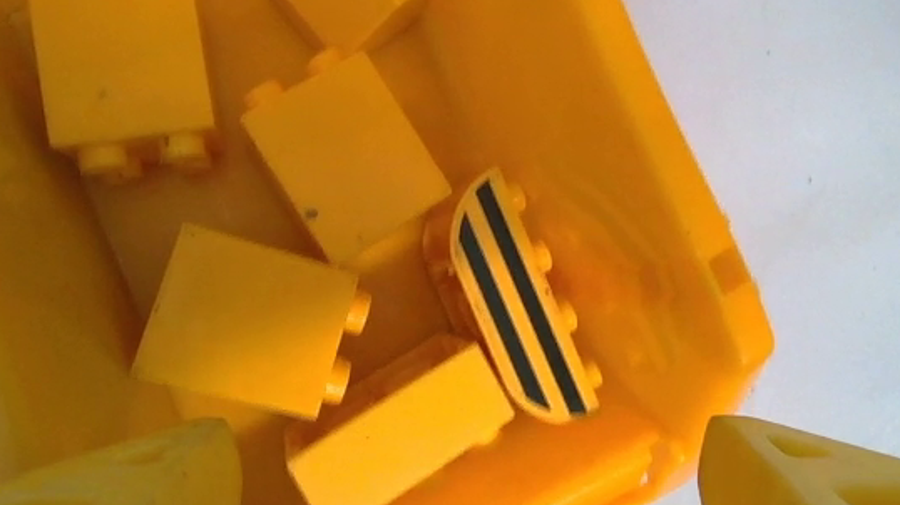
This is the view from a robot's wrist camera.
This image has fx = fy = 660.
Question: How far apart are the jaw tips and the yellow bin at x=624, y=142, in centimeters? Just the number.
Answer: 6.1

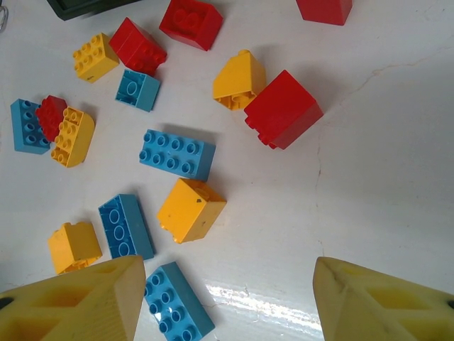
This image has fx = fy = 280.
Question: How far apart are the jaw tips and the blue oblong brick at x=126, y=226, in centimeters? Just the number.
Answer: 18.5

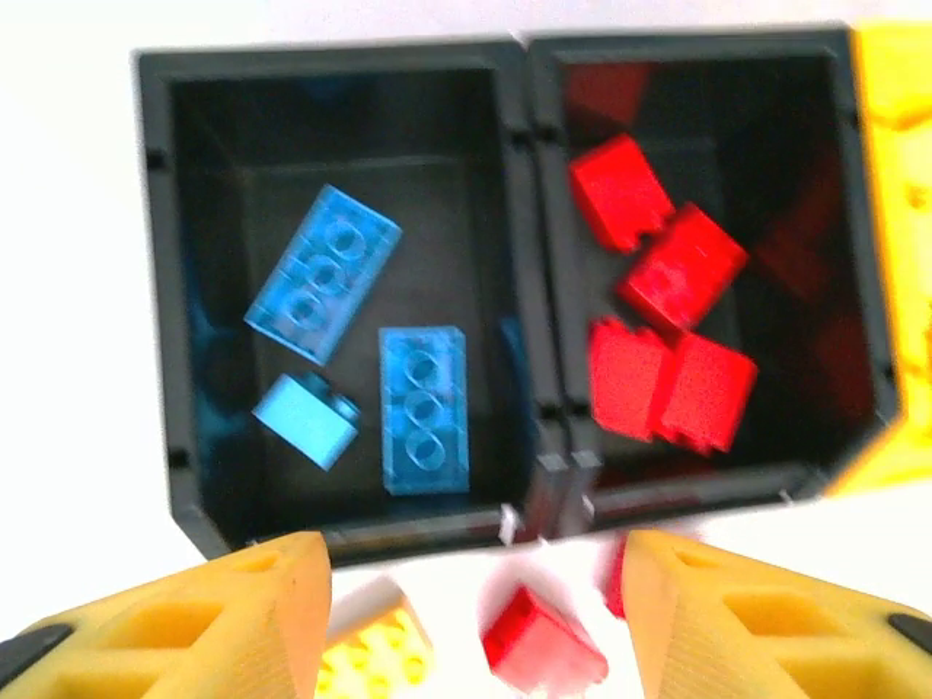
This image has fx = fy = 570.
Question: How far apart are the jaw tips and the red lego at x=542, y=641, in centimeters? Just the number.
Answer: 15.6

